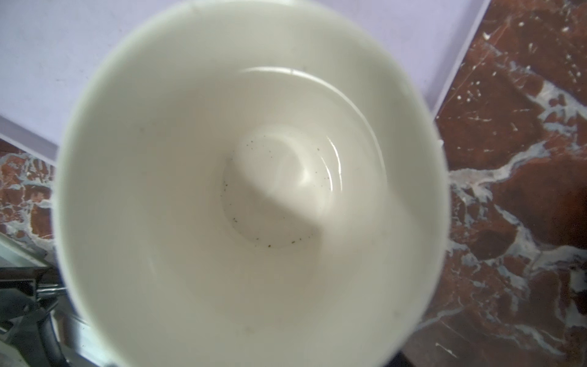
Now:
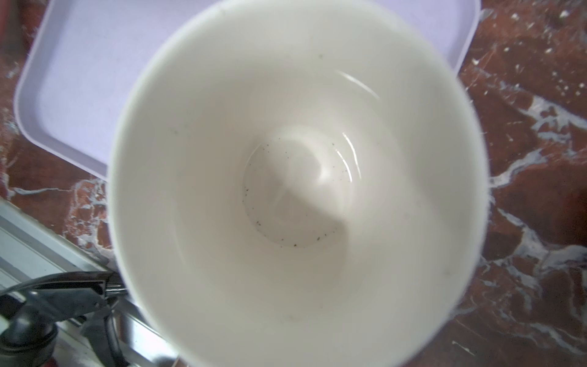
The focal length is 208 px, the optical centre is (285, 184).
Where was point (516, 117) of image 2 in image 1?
[523, 104]
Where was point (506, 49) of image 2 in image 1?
[521, 23]
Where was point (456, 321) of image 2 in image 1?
[441, 323]
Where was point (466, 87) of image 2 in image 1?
[473, 66]
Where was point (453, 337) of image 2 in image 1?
[436, 339]
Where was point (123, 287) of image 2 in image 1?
[62, 287]
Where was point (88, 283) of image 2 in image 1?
[12, 283]
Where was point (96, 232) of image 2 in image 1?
[29, 219]
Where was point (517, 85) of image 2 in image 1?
[528, 67]
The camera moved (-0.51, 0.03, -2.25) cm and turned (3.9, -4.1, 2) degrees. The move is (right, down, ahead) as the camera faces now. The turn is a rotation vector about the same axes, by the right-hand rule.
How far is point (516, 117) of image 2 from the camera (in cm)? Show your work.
In image 1: (523, 104)
Lens distortion: small
Corrected for the turn = (523, 104) rotated by (-3.9, 4.1, -2) degrees = (550, 105)
Shift in x = 550 - 516 = 34 px
Pixels from centre = 550 - 285 = 265 px
Depth = (focal length × move right - pixels from centre × move ahead) / shift = (208 × (-0.51) - 265 × (-2.25)) / 34 = (-106.08 - (-596.25)) / 34 = 490.17 / 34 = 14.4 cm
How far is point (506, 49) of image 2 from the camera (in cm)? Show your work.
In image 1: (521, 23)
Lens distortion: small, but non-square pixels can throw off triangulation
Estimated depth ≈ 14.4 cm
